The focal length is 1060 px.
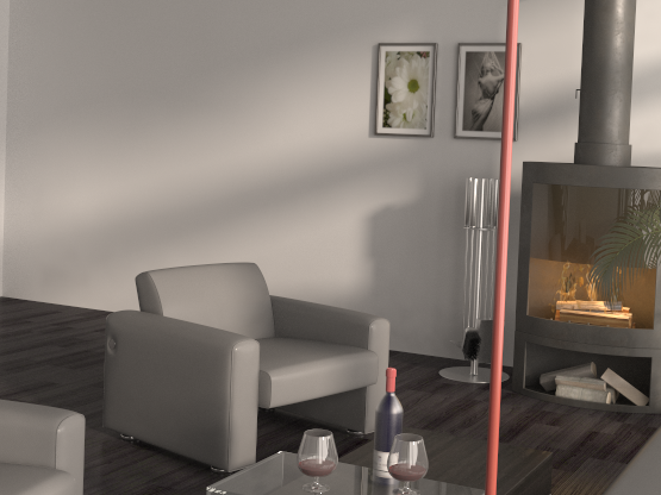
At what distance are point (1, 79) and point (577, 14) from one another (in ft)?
14.4

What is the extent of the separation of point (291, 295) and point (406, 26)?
75.3 inches

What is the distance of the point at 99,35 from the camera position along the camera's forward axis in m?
7.60

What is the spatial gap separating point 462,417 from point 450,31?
244 centimetres

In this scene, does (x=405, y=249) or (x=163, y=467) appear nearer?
(x=163, y=467)

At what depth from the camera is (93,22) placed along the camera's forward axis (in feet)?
25.0

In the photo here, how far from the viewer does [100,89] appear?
763cm

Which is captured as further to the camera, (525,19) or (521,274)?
(525,19)

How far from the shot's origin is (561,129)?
605cm

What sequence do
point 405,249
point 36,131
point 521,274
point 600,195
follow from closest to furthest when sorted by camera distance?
point 600,195 < point 521,274 < point 405,249 < point 36,131

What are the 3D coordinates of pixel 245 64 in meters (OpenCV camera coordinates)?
(-0.57, -1.22, 7.03)

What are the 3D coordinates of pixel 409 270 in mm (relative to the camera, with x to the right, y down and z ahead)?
(491, 143, 6582)

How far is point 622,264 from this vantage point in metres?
4.80

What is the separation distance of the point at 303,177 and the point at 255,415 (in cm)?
294

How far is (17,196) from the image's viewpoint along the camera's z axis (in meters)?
8.07

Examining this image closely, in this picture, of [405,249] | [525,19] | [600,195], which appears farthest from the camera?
[405,249]

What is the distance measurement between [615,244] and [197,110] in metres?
3.37

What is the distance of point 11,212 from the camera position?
8112mm

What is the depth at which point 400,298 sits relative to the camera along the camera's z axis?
662 cm

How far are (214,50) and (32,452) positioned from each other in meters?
4.61

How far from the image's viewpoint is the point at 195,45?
7.21 m

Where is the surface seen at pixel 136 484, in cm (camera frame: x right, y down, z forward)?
(-72, 88, 404)
